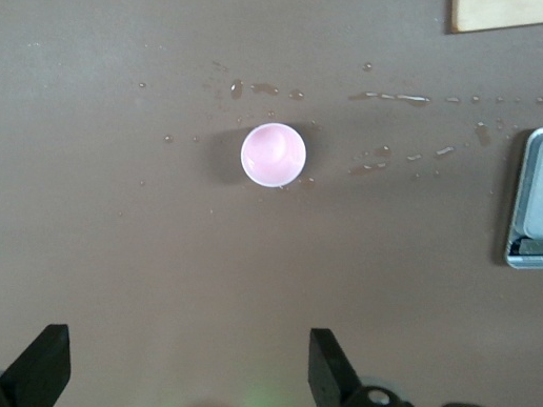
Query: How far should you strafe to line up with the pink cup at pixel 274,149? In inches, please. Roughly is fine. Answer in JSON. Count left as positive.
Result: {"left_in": -3}
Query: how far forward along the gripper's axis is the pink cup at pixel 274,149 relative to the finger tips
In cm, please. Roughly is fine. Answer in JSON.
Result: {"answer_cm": 35}
